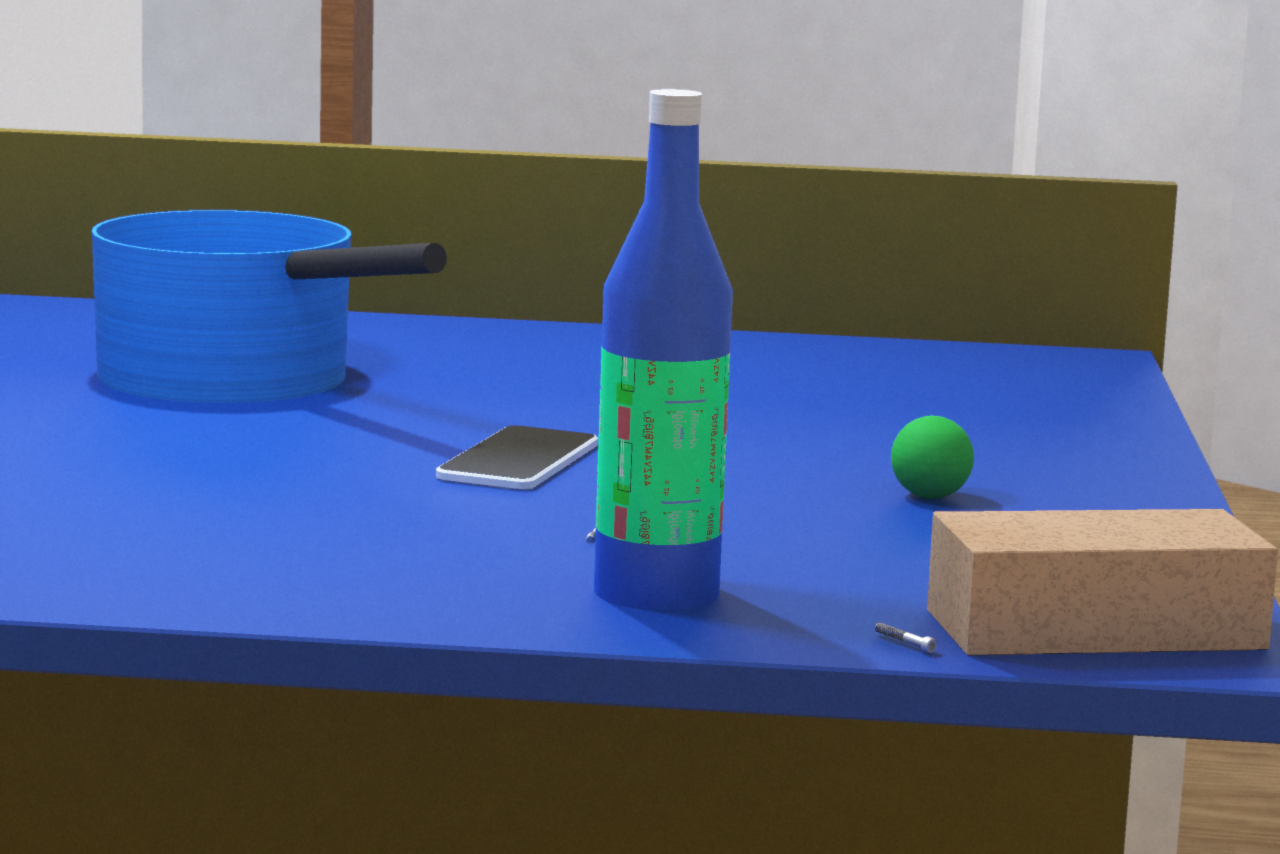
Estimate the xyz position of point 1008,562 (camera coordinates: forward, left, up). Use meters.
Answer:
(1.608, -0.208, -0.076)

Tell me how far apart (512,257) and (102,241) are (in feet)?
1.445

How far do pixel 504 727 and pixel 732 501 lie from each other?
72.7 centimetres

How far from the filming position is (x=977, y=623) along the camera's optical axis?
161.4cm

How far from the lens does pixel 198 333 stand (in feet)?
7.033

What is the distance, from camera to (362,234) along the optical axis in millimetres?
2500

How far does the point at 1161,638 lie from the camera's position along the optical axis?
163.5cm

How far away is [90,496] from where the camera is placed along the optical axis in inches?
74.15

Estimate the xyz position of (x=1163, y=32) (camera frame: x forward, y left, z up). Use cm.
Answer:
(299.9, -55.1, 41.5)

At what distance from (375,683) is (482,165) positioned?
0.946m

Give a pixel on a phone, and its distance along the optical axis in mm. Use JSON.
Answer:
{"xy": [517, 457], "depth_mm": 1993}

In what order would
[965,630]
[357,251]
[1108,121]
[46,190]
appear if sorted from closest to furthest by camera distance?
1. [965,630]
2. [357,251]
3. [46,190]
4. [1108,121]

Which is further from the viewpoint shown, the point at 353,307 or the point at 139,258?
the point at 353,307

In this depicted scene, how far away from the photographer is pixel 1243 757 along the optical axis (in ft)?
12.486

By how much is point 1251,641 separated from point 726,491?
17.12 inches

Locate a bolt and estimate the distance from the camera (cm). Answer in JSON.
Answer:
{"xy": [907, 637], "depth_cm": 162.7}

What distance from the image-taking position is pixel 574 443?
80.28 inches

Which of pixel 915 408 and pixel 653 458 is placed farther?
pixel 915 408

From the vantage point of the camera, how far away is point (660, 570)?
65.98 inches
